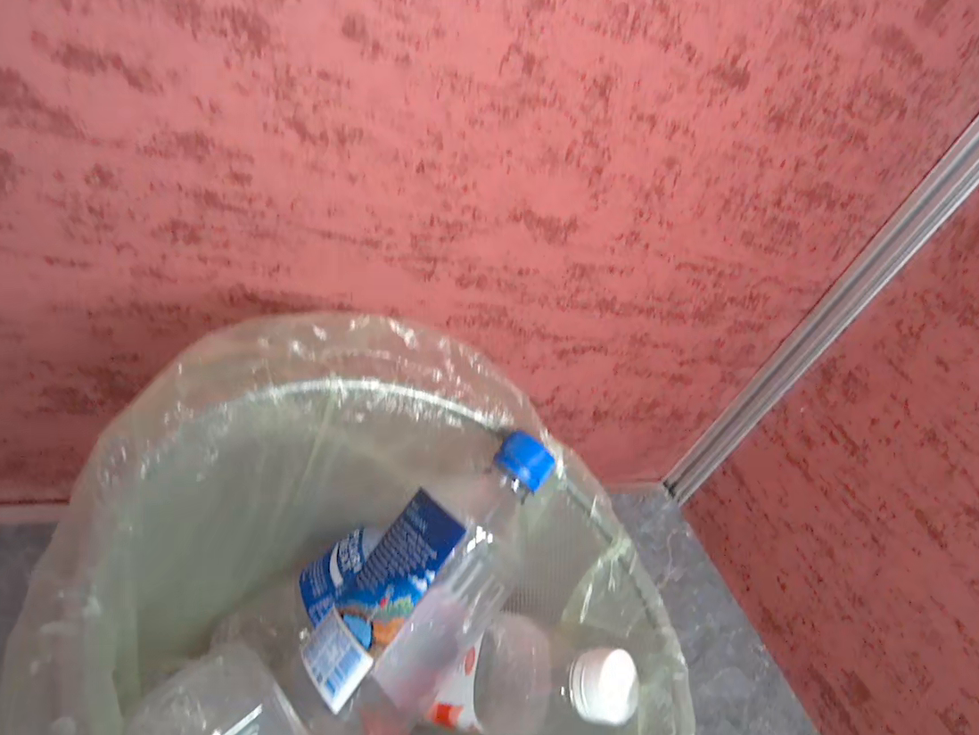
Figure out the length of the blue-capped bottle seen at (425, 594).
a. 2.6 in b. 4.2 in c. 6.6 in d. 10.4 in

c

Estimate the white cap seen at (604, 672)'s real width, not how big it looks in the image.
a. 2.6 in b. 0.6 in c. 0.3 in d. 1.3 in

d

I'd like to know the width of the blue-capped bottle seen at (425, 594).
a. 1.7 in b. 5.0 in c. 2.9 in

c

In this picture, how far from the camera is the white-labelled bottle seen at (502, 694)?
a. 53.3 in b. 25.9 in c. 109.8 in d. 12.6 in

d

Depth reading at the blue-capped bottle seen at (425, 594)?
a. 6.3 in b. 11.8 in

b

